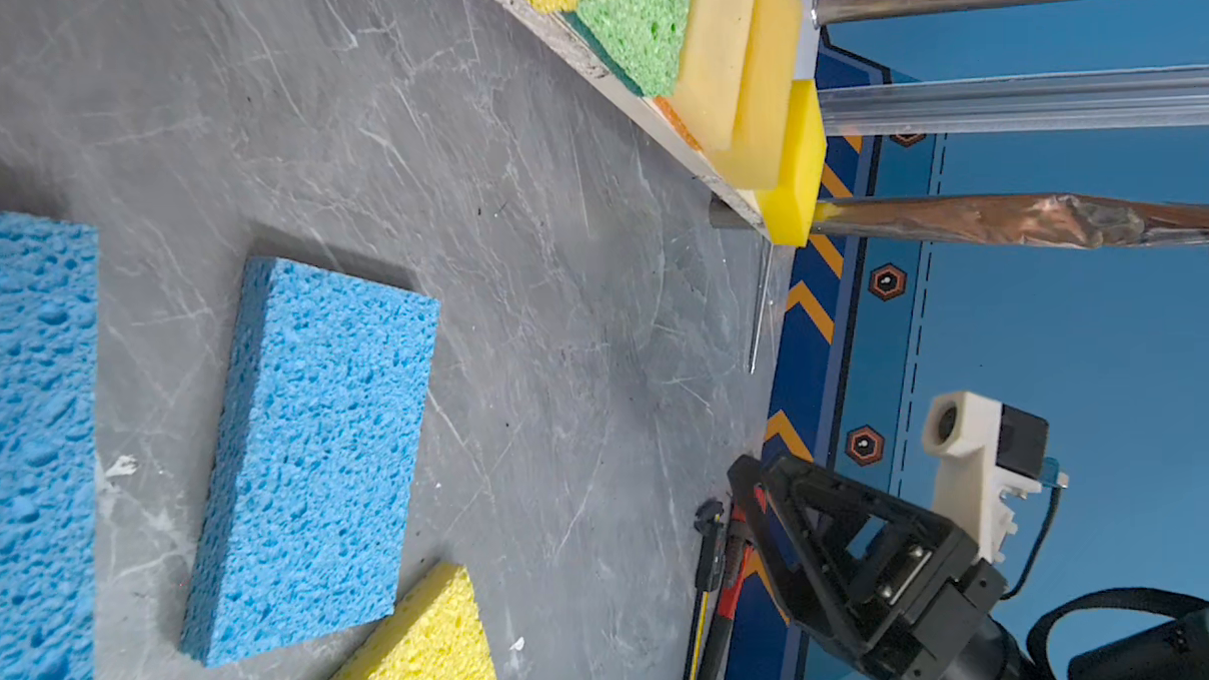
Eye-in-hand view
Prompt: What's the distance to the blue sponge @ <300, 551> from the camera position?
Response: Roughly 22.9 cm.

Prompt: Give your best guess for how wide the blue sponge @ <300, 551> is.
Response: Roughly 7.4 cm.

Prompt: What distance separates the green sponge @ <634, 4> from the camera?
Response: Roughly 24.5 cm.

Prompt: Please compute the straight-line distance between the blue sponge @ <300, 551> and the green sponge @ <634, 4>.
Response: Roughly 21.5 cm.

